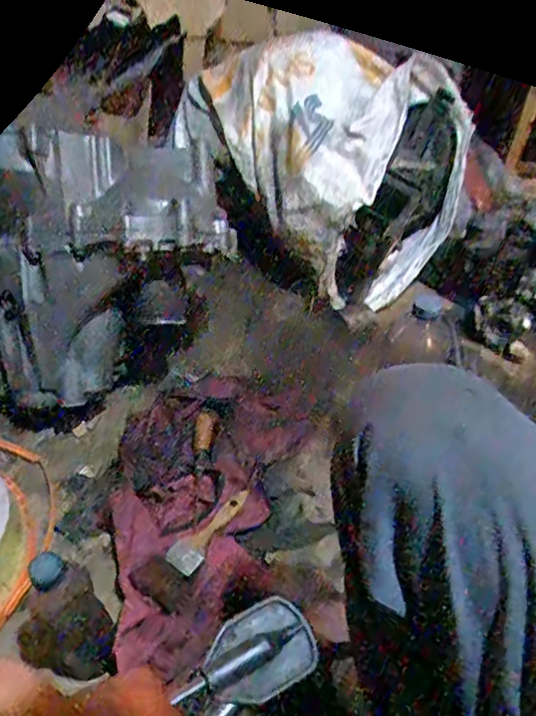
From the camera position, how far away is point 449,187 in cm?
106.0

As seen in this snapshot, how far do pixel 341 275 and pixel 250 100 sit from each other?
36.5 centimetres

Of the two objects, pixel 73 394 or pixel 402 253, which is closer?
pixel 73 394

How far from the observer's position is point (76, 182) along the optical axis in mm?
733

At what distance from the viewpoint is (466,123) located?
0.954 metres

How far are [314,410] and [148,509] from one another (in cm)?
28.8

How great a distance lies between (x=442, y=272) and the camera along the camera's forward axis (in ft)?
3.774

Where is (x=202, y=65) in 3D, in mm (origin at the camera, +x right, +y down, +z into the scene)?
(-133, -596, 1160)

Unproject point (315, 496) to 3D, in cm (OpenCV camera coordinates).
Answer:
(7.0, 20.3, 83.8)

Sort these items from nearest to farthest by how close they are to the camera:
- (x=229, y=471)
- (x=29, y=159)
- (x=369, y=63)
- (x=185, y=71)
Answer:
(x=29, y=159) < (x=229, y=471) < (x=369, y=63) < (x=185, y=71)

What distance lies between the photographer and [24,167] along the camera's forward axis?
0.720m

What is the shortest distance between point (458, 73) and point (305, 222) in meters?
0.349

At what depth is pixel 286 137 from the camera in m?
1.014

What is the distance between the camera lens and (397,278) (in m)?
1.120

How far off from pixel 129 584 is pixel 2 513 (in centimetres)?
18.3

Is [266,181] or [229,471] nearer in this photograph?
[229,471]

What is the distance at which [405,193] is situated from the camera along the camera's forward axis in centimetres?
107.4

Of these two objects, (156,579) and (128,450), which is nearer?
(156,579)

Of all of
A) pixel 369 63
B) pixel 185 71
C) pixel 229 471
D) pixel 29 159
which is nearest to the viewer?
pixel 29 159

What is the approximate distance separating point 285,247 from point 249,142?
0.201m

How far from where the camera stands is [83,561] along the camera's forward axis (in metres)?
0.751

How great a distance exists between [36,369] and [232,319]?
30.6cm

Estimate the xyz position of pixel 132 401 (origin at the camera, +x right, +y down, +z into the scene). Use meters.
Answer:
(-0.212, 0.067, 0.886)
